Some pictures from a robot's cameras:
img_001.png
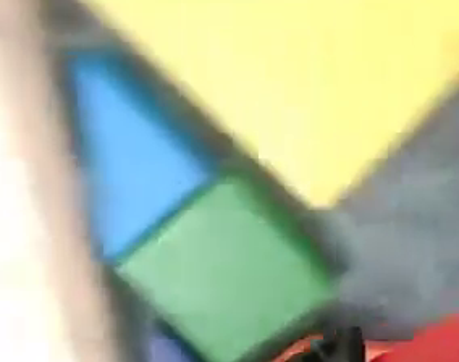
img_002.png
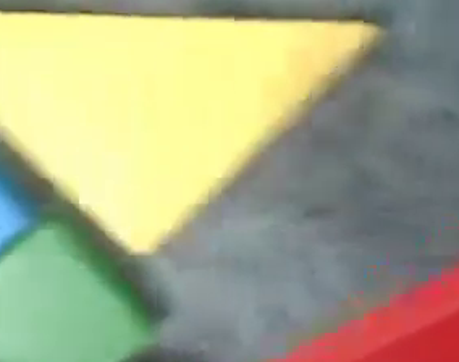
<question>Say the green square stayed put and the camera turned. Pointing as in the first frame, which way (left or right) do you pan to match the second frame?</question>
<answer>right</answer>
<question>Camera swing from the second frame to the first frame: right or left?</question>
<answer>left</answer>
